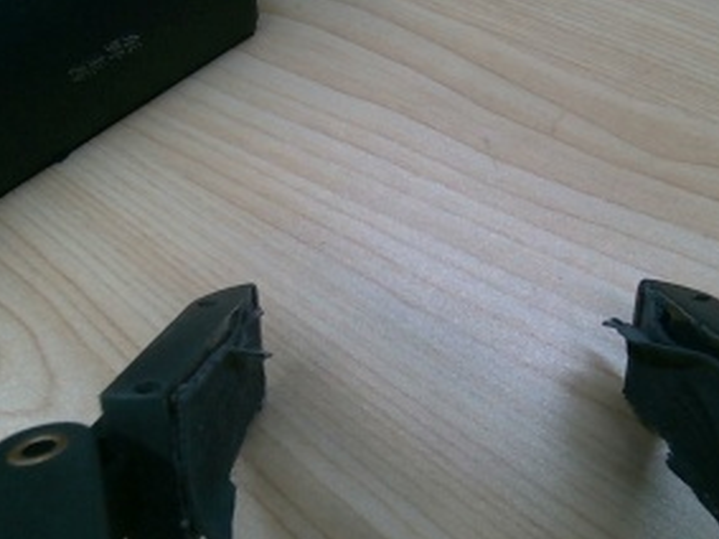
Let me know the depth of the bare light wooden desk @ (524,186). Answer: Depth: 12.7 centimetres.
Estimate the distance from the camera to point (110,186). Answer: Depth: 13.4 centimetres.
Which is closer to the camera if you compare point (260,532) and point (473,166)? Answer: Point (260,532) sits closer.
How long would a straight line from the dark book @ (26,87) to the bare light wooden desk @ (524,186) be? Answer: roughly 11.0 centimetres
Work out how far the dark book @ (26,87) is from the camera's viewpoint. Answer: Close to 12.2 centimetres.
Judging from the image, how far is point (67,102) from point (260,532)? Answer: About 10.2 centimetres.
